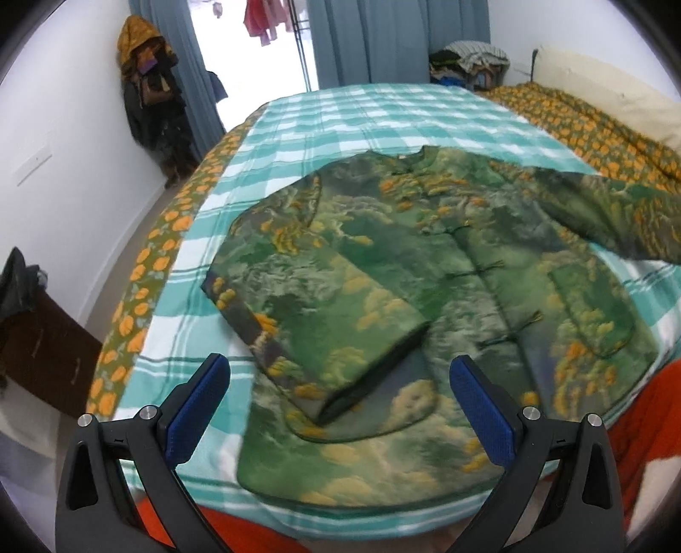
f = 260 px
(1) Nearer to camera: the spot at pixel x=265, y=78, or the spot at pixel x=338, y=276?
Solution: The spot at pixel x=338, y=276 is nearer the lens.
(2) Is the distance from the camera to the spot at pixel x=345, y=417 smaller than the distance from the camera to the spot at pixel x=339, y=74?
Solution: yes
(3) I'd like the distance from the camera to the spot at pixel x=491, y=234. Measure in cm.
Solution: Maybe 33.8 centimetres.
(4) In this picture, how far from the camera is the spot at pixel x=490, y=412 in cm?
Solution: It's 7.1 centimetres away.
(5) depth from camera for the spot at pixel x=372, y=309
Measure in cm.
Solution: 26.0 centimetres or so.
